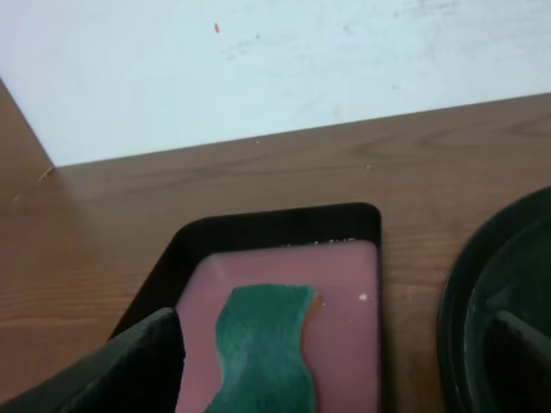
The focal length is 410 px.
**the green sponge less than 30cm from the end effector fingertips**
Yes

